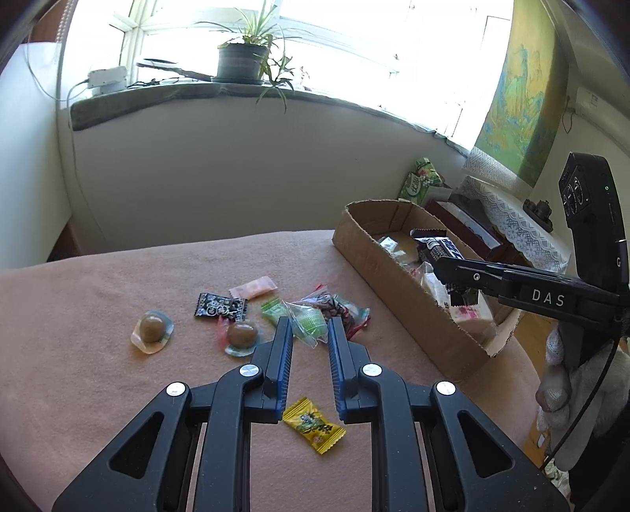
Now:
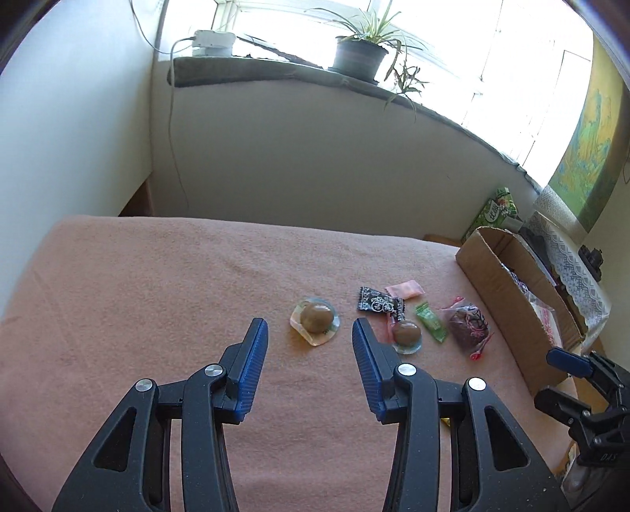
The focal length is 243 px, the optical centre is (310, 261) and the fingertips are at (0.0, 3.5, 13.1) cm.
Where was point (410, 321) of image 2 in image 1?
[248, 321]
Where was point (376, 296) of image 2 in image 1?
[211, 301]
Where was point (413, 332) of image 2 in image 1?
[247, 333]
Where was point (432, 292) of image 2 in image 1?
[291, 284]
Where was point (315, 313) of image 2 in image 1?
[148, 324]
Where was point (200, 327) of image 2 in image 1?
[74, 346]
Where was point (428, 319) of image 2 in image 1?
[276, 315]
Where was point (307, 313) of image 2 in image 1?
[142, 325]
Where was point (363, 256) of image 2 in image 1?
[212, 262]
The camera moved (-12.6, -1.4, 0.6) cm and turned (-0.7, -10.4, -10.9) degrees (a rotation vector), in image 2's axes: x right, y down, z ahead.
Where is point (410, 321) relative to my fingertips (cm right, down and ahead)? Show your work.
Match in image 1: (248, 321)
Lens distortion: too large to triangulate
Depth ≈ 21.2 cm
Right of the camera ≈ 9.4 cm
Down from the camera ≈ 5.6 cm
Offset = (right, down, depth) - fingertips = (9.4, 5.6, 21.2) - (0.0, 3.5, 13.1) = (9.4, 2.1, 8.1) cm
Between the fingers? no
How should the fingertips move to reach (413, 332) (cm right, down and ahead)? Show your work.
Match in image 1: (247, 333)
Lens distortion: too large to triangulate
Depth ≈ 20.2 cm
Right of the camera ≈ 9.5 cm
Down from the camera ≈ 6.5 cm
Offset = (right, down, depth) - fingertips = (9.5, 6.5, 20.2) - (0.0, 3.5, 13.1) = (9.5, 3.0, 7.1) cm
Between the fingers? no
